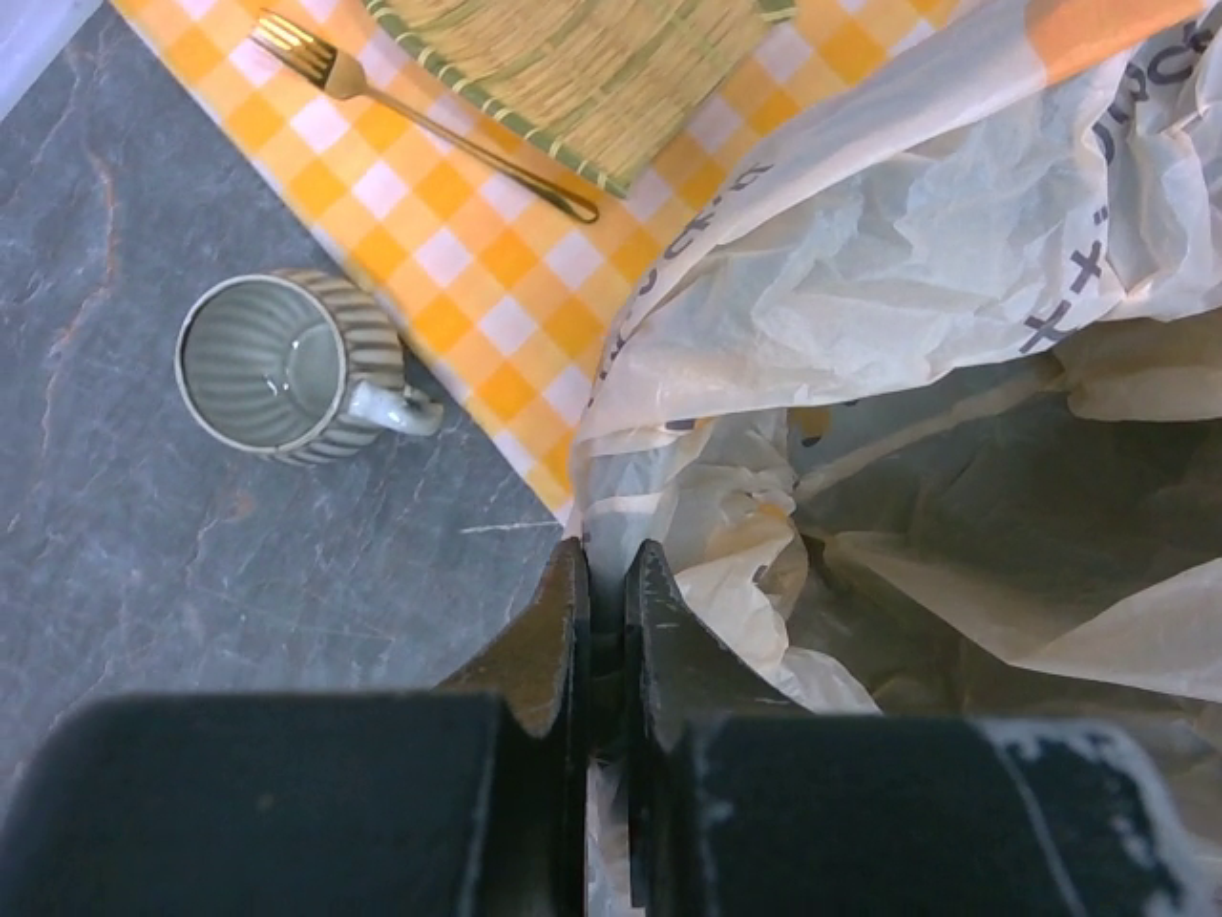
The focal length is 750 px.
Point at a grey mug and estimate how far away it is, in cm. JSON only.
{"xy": [287, 365], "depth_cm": 42.0}
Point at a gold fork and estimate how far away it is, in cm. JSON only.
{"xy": [344, 77], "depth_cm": 41.1}
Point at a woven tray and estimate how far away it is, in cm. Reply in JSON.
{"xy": [571, 67], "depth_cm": 38.6}
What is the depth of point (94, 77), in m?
0.43
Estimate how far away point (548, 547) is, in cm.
41.9
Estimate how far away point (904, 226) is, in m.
0.12
